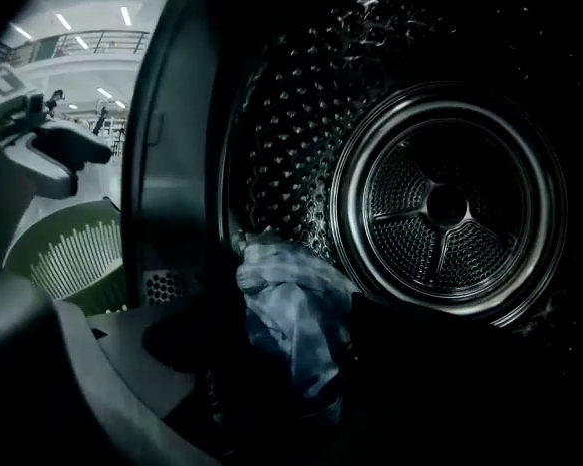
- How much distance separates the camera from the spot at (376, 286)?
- 14.3 inches
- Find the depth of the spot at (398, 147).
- 12.0 inches
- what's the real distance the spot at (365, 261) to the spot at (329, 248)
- 4.2 inches
